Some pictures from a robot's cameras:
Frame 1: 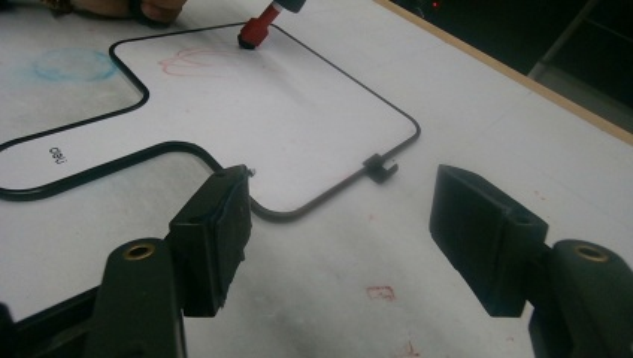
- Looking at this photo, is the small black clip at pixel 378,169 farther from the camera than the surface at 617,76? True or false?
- False.
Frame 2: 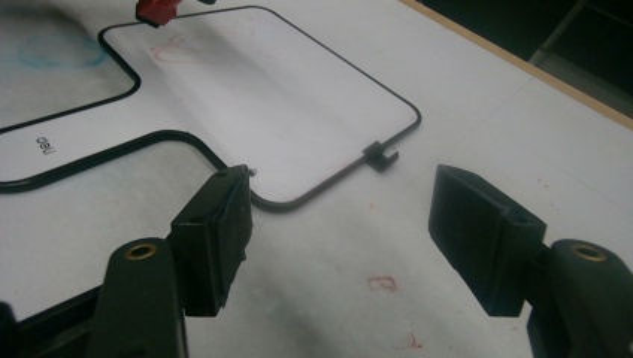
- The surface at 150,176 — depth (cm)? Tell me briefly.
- Somewhere near 17 cm.
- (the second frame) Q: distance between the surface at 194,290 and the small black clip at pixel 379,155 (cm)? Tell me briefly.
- Straight line: 16 cm.
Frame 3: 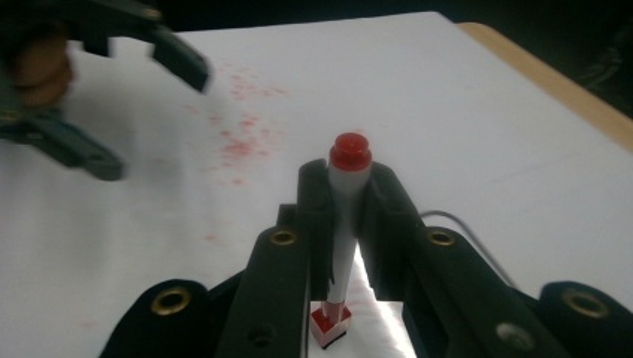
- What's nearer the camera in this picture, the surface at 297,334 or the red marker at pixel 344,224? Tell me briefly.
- Going with the surface at 297,334.
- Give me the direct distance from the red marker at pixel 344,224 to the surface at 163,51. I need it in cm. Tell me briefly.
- About 16 cm, straight-line.
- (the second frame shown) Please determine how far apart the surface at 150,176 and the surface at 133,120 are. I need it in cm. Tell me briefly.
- roughly 4 cm
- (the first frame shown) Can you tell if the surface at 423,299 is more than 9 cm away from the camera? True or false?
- True.
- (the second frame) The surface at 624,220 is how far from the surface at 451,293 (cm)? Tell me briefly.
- It's about 17 cm.
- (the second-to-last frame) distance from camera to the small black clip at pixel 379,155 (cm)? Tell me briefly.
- It's 21 cm away.
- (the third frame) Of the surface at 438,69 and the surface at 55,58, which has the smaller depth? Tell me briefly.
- The surface at 55,58, by the look of it.
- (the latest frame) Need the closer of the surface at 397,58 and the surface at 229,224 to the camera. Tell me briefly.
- The surface at 229,224 is closer.
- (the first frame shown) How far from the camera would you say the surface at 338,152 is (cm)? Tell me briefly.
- The depth is 22 cm.
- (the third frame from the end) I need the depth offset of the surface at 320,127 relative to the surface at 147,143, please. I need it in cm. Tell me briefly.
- It's 5 cm deeper.
